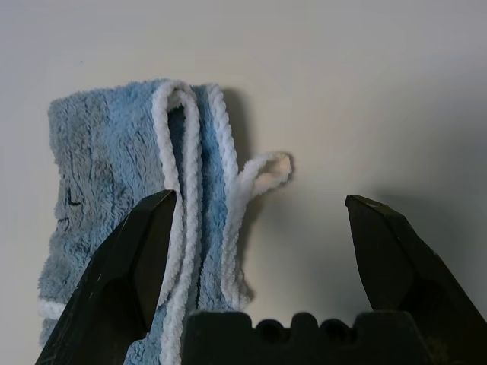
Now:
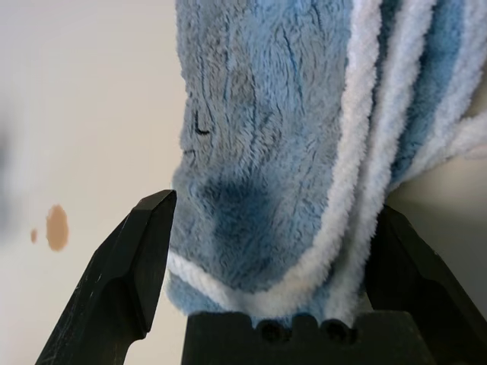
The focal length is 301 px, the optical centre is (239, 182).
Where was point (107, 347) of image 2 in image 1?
on the gripper
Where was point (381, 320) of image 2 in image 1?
on the gripper
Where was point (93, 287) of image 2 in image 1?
on the gripper
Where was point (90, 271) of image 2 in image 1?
on the gripper
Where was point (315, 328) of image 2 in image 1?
on the gripper
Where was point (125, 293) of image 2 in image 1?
on the gripper
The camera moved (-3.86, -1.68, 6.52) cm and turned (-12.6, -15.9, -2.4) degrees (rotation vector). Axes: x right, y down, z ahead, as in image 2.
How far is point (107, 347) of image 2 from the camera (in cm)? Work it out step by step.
Same point in image 1: it moves with the camera, so can't triangulate
Depth ≈ 7.3 cm
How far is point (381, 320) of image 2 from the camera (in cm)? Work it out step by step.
Same point in image 1: it moves with the camera, so can't triangulate
Depth ≈ 6.2 cm
